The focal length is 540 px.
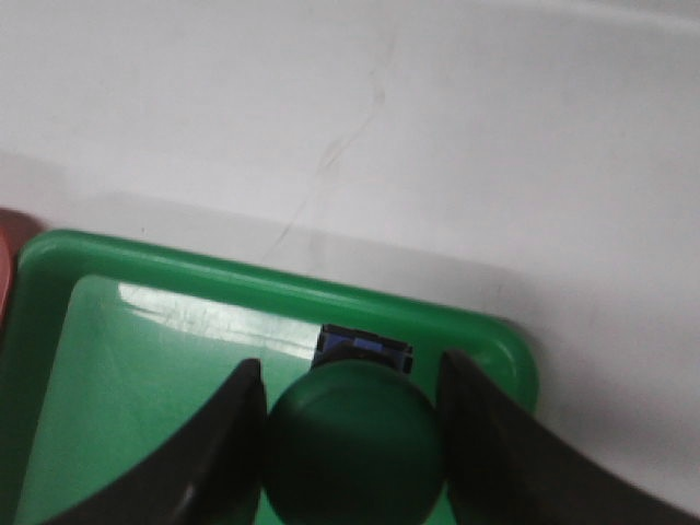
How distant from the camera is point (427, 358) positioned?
260 millimetres

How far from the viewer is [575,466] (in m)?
0.071

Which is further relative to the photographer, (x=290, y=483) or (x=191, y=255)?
(x=191, y=255)

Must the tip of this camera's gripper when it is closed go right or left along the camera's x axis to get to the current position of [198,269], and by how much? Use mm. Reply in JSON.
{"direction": "left", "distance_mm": 71}

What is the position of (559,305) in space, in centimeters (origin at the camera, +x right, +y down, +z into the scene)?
(10.3, 2.7, 26.2)

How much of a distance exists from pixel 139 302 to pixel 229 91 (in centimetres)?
11.9

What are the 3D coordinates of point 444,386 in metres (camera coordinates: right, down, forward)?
(0.019, 0.026, 0.104)

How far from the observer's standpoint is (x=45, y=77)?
11.63 inches

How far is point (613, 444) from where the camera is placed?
255mm

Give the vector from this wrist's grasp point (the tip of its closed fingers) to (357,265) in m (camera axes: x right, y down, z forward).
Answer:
(0.002, -0.024, 0.152)

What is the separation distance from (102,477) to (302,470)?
21.4cm

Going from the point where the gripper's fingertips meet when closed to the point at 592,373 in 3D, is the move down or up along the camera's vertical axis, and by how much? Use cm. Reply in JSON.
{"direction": "down", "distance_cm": 2.7}

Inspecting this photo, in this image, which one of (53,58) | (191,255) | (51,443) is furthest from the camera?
(53,58)

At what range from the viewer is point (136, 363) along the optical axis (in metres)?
0.273

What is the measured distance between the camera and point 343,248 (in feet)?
0.887

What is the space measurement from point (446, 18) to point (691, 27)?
0.399ft

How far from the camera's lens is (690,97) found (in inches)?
10.54

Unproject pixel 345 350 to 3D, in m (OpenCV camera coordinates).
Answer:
(0.000, 0.024, 0.128)

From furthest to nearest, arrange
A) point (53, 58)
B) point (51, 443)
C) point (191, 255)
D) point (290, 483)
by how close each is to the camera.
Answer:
point (53, 58) > point (51, 443) > point (191, 255) > point (290, 483)

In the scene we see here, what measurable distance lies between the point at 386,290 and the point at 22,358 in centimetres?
17.7

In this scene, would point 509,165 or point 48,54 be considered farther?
point 48,54

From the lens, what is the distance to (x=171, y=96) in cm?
28.9

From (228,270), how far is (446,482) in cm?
16.3

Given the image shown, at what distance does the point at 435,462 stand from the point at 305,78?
227 millimetres

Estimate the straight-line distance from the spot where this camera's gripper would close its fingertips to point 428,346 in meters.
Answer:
0.141

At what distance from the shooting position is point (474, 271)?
265mm

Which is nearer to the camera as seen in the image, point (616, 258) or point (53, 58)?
point (616, 258)
